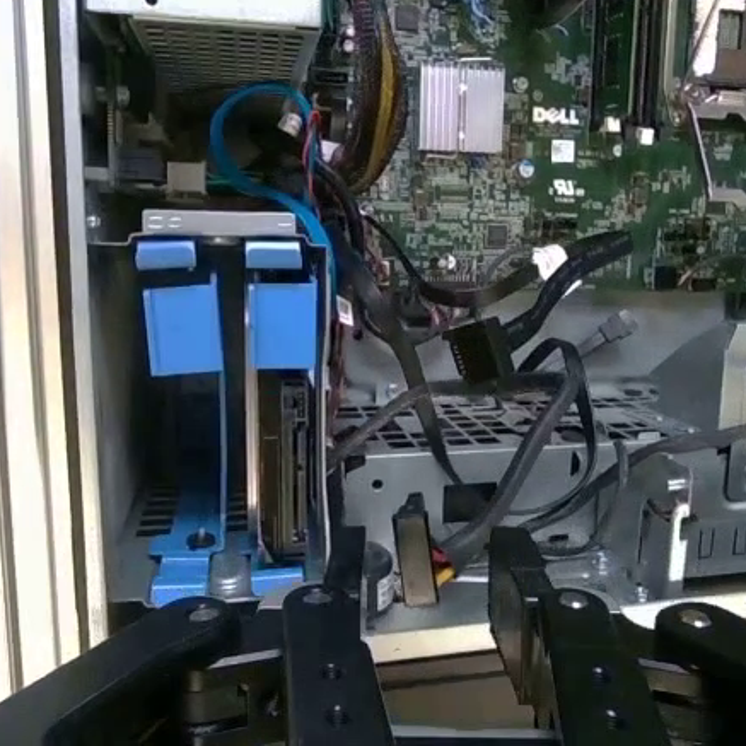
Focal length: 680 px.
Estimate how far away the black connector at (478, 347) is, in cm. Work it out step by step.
Real size ≈ 1.4 cm
Edge pixels: (470, 322), (489, 379)
Size in the image = √((489 - 470)² + (379 - 322)²) = 60 px
Depth = focal length × real size / size in the image = 680 × 1.4 / 60 = 15.9 cm
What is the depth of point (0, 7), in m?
0.317
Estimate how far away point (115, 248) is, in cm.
19.5
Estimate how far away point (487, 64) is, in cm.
33.8
